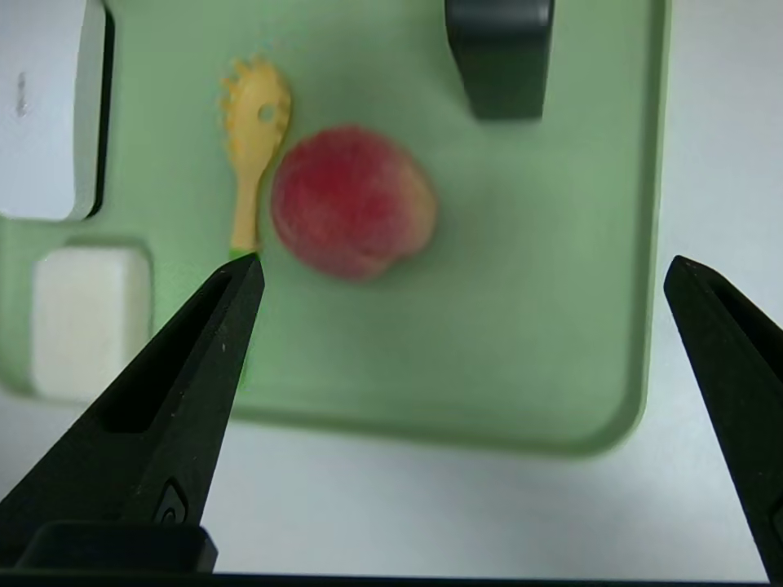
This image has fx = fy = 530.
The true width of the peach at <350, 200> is 6.9 cm.
